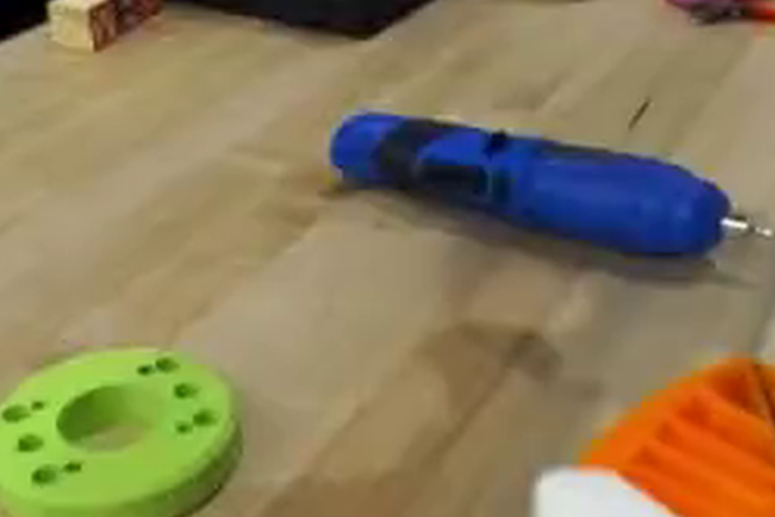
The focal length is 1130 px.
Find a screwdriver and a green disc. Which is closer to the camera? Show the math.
Screwdriver: pixel (627, 203), depth ≈ 52.5 cm
Green disc: pixel (107, 440), depth ≈ 42.3 cm
Depths: 42.3 < 52.5
Answer: green disc
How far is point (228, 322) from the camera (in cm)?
49.4
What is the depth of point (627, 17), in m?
0.835
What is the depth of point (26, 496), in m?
0.375
